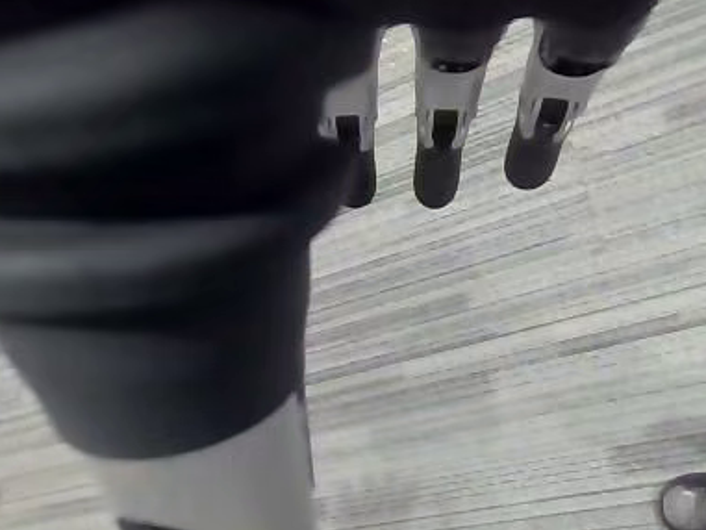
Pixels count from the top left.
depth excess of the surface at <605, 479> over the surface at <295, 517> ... 46.3 cm
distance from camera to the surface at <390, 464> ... 63.9 cm
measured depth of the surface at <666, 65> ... 67.0 cm
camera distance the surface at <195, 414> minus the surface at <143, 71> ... 2.1 cm
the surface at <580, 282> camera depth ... 62.2 cm
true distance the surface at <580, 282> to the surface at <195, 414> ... 62.0 cm
